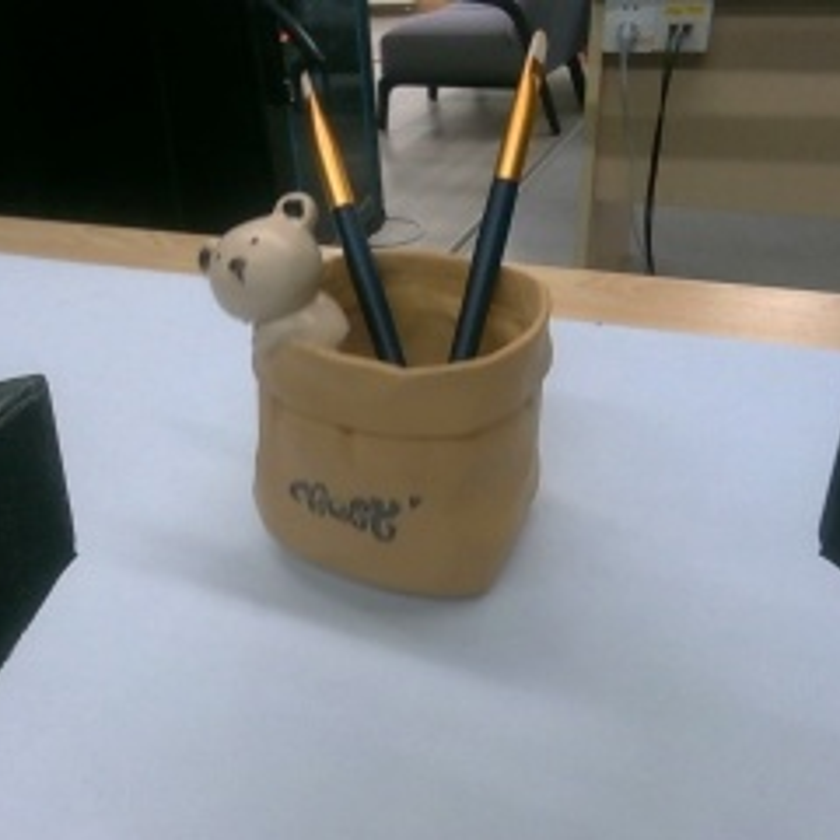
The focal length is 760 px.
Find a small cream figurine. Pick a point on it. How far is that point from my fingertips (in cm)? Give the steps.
Where the fingertips would meet: pixel (451, 477), depth ≈ 11.2 cm
Small cream figurine: pixel (260, 264), depth ≈ 17.5 cm
Ahead = object depth − fingertip depth = 17.5 − 11.2 = 6.3 cm
Right of the fingertips ≈ -3.9 cm
Down from the fingertips ≈ -4.5 cm
Total distance = √(ahead² + right² + down²) = √(6.3² + (-3.9)² + (-4.5)²) = 8.7 cm
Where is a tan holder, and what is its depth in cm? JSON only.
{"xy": [400, 463], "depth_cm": 18.6}
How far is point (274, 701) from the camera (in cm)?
18.9
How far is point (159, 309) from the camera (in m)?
0.389
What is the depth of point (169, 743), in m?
0.182
